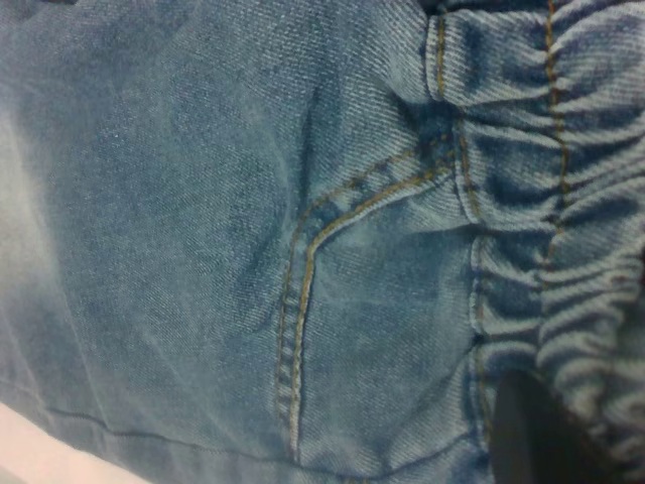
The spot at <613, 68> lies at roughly 14 centimetres from the camera.
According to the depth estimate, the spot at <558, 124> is 15 centimetres from the camera.
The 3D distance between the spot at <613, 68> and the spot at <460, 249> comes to 6 centimetres.
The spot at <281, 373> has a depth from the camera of 24 centimetres.
